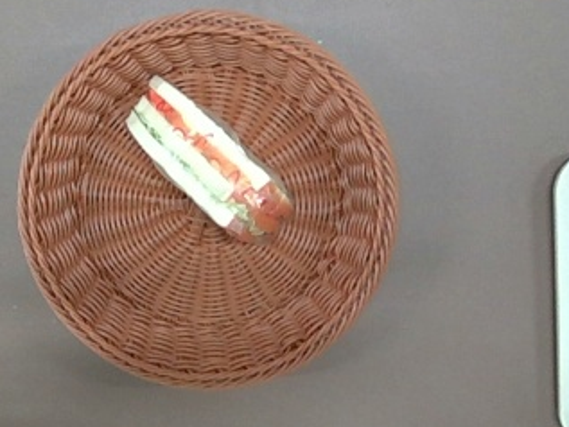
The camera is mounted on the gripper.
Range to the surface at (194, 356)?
22.4 in
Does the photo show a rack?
no
